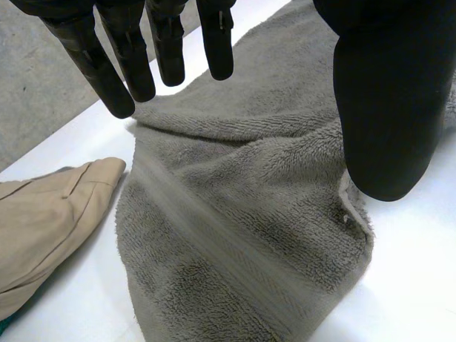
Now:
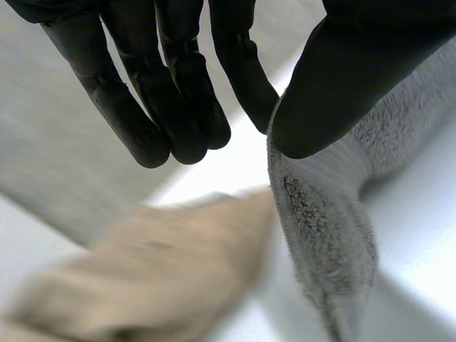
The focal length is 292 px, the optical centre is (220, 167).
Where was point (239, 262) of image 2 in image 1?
[61, 230]
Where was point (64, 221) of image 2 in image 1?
out of view
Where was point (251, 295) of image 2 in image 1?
[77, 265]
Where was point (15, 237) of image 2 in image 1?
out of view
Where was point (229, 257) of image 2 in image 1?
[51, 224]
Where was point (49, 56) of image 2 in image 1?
out of view
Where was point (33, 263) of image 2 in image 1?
out of view
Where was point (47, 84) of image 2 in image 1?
out of view
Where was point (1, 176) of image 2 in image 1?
out of view
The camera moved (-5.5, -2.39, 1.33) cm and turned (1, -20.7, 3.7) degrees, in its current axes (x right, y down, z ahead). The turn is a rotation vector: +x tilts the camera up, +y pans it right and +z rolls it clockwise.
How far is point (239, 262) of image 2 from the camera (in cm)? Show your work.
Match in image 1: (61, 230)
Lens distortion: small
Corrected for the turn = (61, 230) rotated by (-1, 20.7, -3.7) degrees = (183, 234)
Disparity in x = 183 - 239 = -56 px
Pixels from centre = 183 - 220 = -37 px
Depth = (focal length * move right - pixels from centre * move ahead) / disparity = (292 * (-5.5) - (-37) * 1.33) / (-56) = (-1606 - (-49.21)) / (-56) = -1556.79 / (-56) = 27.8 cm
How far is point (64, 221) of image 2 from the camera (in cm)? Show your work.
Match in image 1: out of view, so can't triangulate
Estimated depth ≈ 67.1 cm
